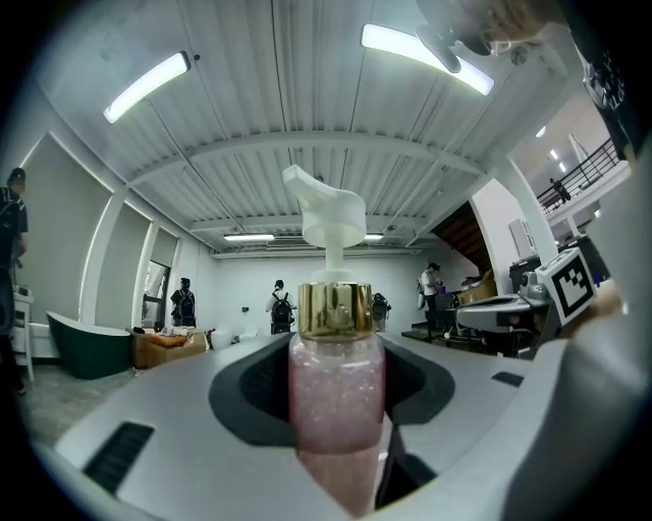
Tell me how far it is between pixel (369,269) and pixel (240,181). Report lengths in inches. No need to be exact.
149 in
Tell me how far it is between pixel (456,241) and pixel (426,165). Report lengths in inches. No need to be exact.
96 in
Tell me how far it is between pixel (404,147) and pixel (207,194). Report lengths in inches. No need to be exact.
120 in
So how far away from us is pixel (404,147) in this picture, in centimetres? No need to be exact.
144 cm
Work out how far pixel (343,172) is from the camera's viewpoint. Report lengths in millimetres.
2047 mm
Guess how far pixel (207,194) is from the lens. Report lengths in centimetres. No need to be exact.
212 cm
